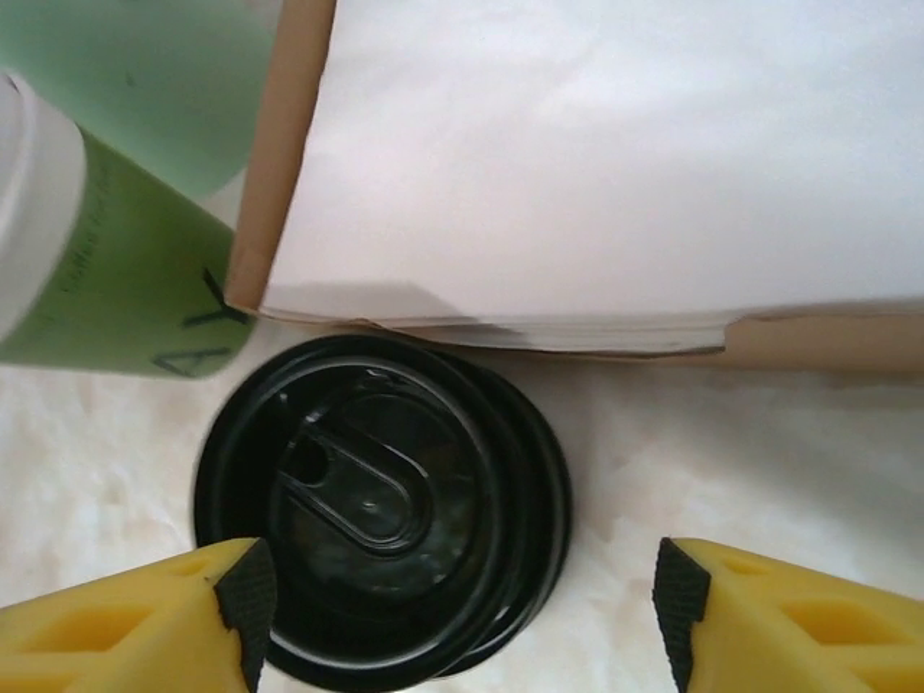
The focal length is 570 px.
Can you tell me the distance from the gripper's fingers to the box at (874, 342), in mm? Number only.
99

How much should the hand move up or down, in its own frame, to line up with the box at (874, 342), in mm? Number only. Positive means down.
-22

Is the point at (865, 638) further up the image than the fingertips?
no

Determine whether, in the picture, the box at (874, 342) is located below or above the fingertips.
above

